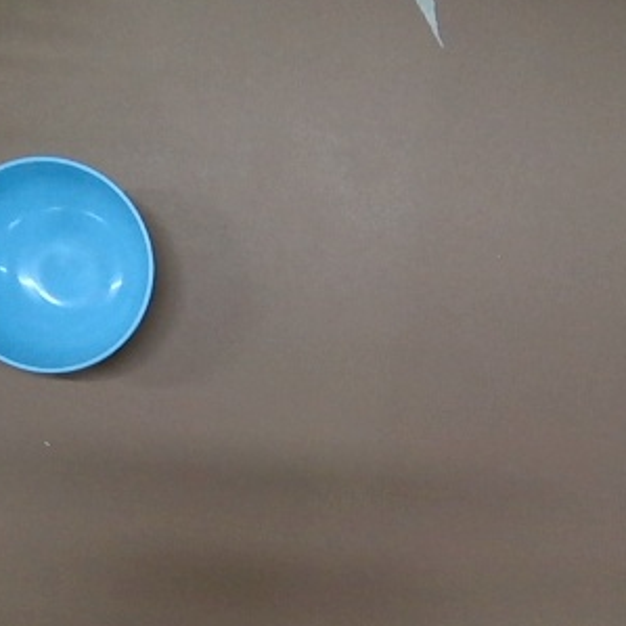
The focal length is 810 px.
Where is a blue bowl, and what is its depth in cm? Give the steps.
Pixel: (45, 248)
Opposite edges: (47, 158), (47, 371)
Size in the image = 371 - 158 = 213 px
Physical size: about 13.5 cm
Depth = focal length * physical size / size in the image = 810 * 13.5 / 213 = 51.3 cm
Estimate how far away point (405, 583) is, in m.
0.60
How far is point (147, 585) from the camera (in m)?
0.59
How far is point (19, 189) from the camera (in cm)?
51.7
